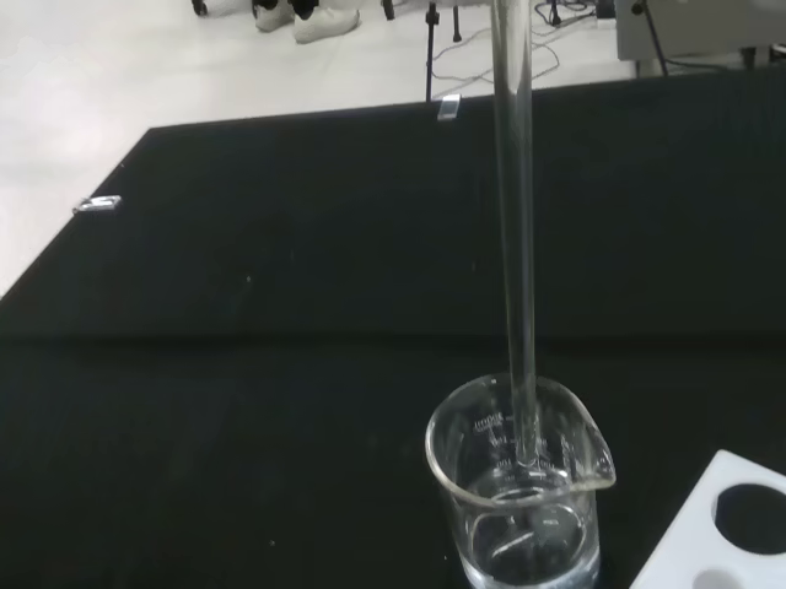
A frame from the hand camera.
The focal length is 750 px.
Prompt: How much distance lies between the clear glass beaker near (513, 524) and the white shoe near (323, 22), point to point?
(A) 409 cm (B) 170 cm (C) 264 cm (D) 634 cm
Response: C

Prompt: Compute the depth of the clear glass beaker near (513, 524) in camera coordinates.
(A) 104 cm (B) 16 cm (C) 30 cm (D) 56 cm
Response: C

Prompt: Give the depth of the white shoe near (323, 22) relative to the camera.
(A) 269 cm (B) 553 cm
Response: A

